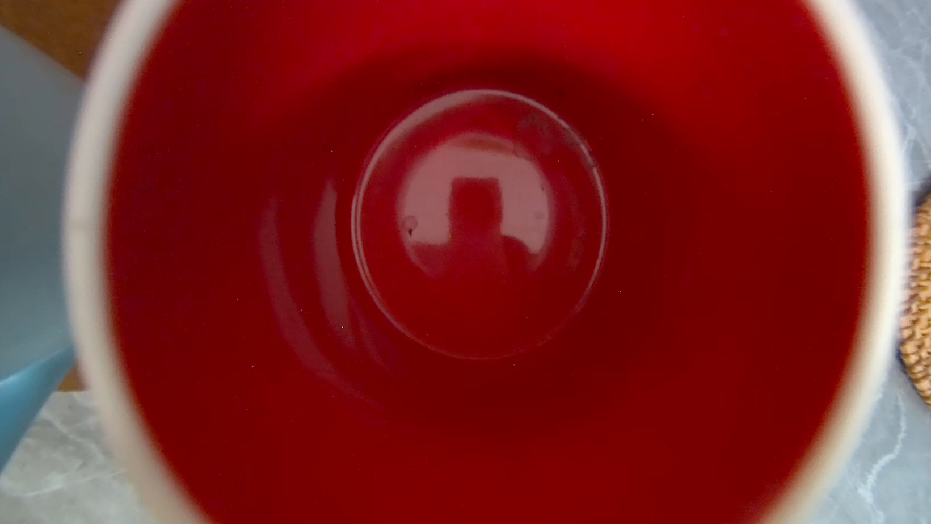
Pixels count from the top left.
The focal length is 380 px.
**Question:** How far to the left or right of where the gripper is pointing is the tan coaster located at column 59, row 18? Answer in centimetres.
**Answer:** Roughly 12.1 cm left.

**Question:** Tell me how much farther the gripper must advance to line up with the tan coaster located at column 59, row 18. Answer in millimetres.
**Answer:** 64 mm or so.

